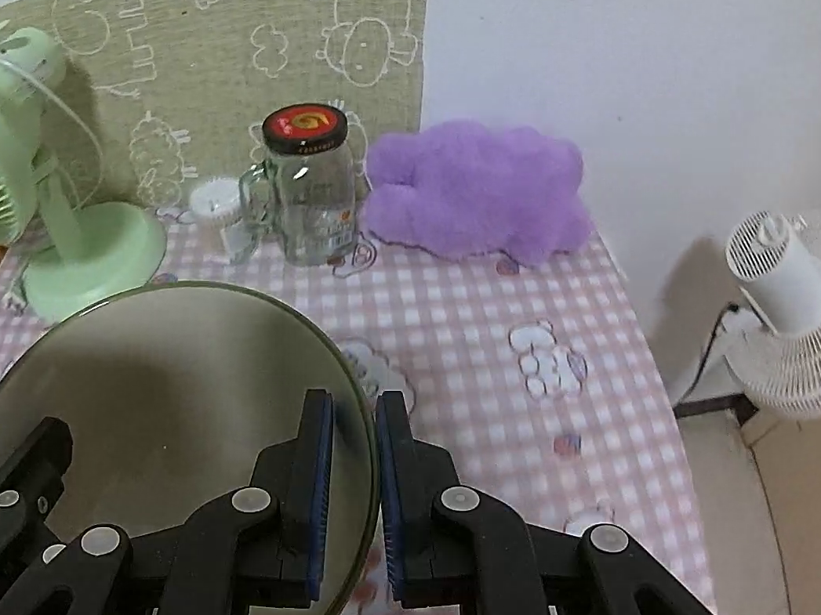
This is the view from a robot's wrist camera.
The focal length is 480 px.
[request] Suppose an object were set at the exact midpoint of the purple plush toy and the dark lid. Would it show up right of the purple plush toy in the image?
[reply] No
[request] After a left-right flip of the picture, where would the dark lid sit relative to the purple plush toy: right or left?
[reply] Right
